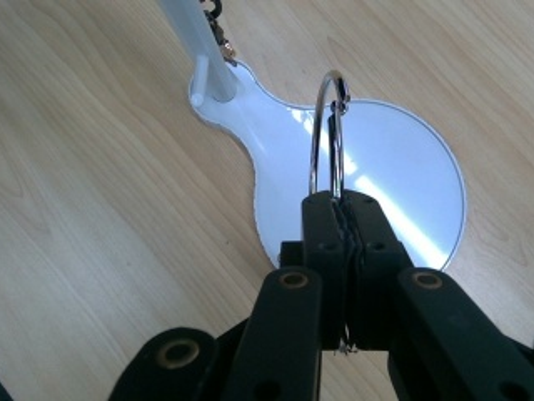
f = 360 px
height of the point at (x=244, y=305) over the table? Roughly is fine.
0 centimetres.
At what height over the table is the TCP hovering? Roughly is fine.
19 centimetres.
